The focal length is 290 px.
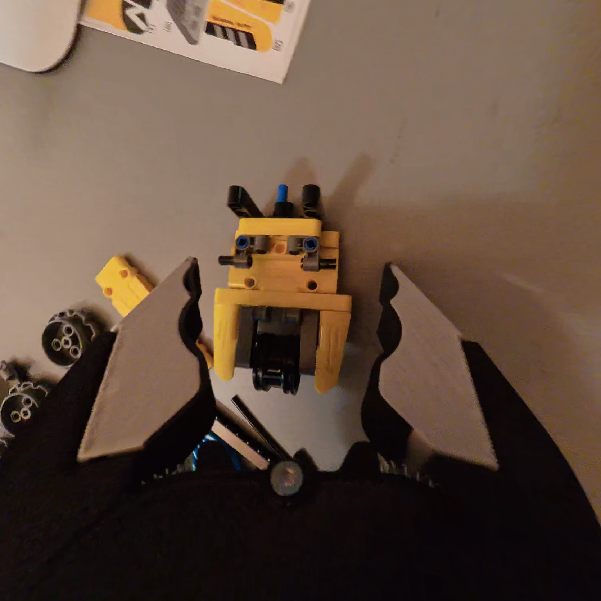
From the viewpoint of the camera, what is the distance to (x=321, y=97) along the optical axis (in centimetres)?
14.6

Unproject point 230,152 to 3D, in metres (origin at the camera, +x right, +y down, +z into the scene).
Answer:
(-0.039, -0.082, 0.157)

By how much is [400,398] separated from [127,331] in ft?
0.266

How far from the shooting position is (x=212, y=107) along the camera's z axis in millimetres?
155

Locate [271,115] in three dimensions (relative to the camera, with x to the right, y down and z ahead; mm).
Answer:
(-16, -98, 151)

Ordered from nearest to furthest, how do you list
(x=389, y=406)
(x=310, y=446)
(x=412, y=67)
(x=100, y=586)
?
(x=100, y=586) < (x=389, y=406) < (x=412, y=67) < (x=310, y=446)

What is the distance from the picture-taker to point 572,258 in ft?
0.455

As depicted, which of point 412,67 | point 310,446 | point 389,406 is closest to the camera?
point 389,406

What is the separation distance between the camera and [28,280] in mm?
190

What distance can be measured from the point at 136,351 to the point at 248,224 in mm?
76

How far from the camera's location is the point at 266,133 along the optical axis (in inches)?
6.02

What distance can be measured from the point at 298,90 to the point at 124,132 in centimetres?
10.5

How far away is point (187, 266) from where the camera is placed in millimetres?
121

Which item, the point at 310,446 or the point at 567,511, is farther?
the point at 310,446

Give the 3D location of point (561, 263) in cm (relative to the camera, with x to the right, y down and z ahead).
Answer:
(12.2, -1.7, 14.0)

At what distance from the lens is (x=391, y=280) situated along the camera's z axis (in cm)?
12.2

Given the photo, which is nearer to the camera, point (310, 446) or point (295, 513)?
point (295, 513)

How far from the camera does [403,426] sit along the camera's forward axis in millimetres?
66

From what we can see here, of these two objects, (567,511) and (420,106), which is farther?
(420,106)

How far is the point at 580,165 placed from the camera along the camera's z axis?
5.24 inches

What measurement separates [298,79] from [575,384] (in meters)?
0.205

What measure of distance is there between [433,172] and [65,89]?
0.218 m

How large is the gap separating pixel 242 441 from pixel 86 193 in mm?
180
